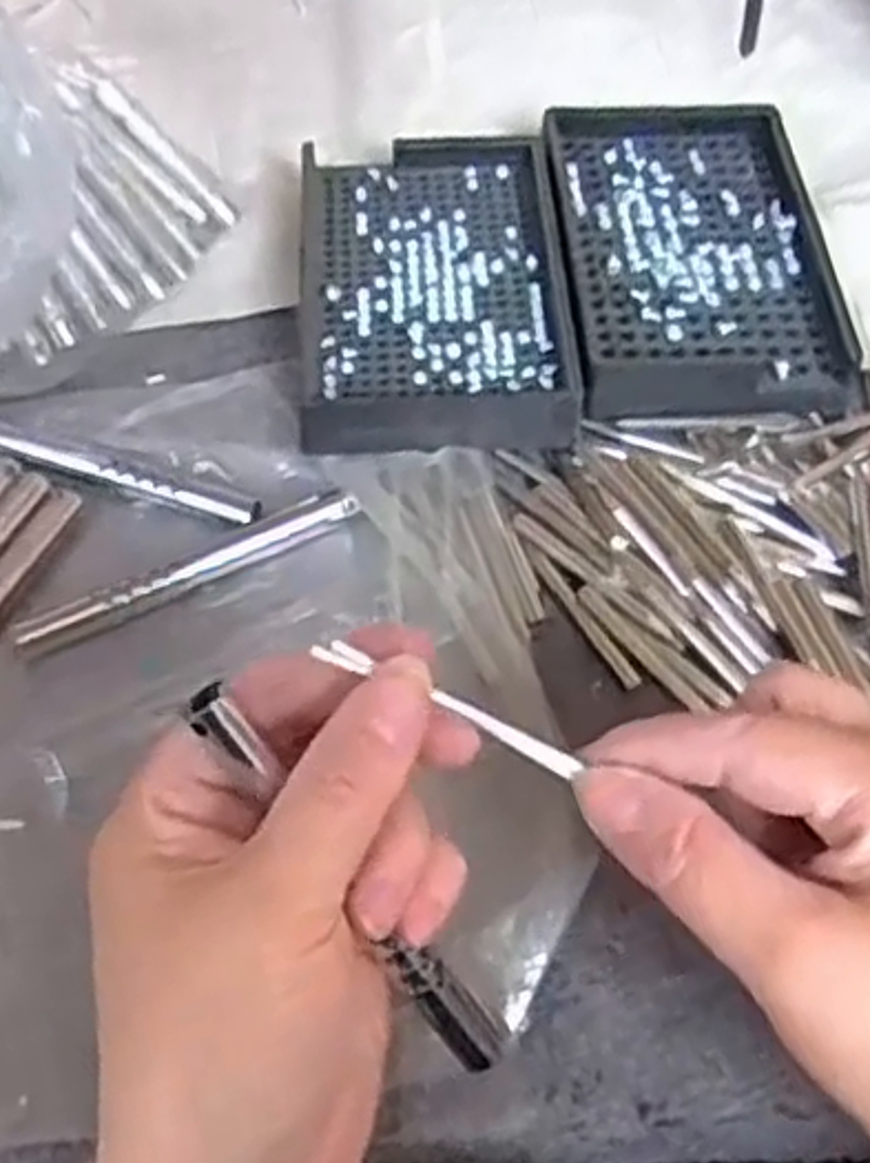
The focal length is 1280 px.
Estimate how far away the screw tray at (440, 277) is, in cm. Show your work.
Opposite edges: (438, 139), (438, 450)
Physical span: about 10.7 cm
Span in the image = 450 - 139 = 311 px
Depth = focal length * physical span / span in the image = 1280 * 10.7 / 311 = 44.0 cm
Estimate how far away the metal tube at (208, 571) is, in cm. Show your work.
Opposite edges: (15, 647), (357, 500)
Physical span: about 11.2 cm
Span in the image = sqrt((357 - 15)^2 + (647 - 500)^2) = 372 px
Depth = focal length * physical span / span in the image = 1280 * 11.2 / 372 = 38.5 cm
